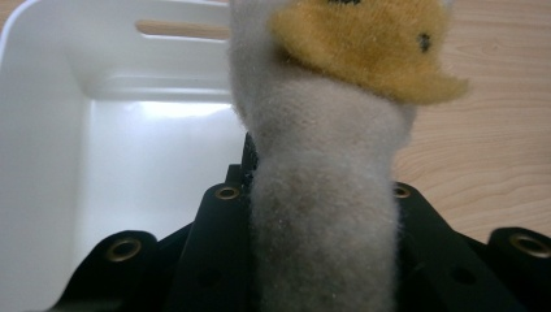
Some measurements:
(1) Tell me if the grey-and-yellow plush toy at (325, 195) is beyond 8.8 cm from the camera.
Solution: No
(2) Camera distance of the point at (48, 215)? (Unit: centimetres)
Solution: 19.8 cm
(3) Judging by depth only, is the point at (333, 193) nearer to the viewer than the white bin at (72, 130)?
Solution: Yes
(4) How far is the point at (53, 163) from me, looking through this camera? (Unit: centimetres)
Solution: 20.5 cm
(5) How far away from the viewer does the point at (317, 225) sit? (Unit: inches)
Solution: 2.4 in
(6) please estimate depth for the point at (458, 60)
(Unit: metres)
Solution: 0.356 m
